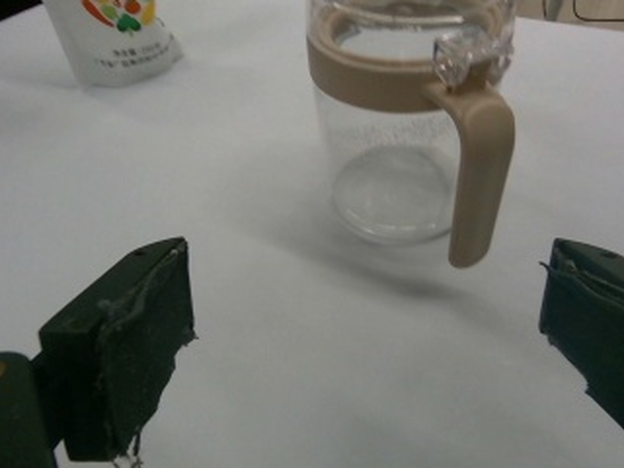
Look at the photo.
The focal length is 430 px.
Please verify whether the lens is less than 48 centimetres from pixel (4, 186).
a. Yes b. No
a.
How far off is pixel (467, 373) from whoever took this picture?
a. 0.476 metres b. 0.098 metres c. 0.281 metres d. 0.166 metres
d.
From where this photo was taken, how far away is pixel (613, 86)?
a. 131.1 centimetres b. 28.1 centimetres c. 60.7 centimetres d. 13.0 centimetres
b.
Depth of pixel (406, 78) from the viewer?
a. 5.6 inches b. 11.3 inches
a.
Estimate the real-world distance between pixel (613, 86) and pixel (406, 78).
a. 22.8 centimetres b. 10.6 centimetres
a.
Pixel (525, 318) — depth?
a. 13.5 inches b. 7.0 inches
b.
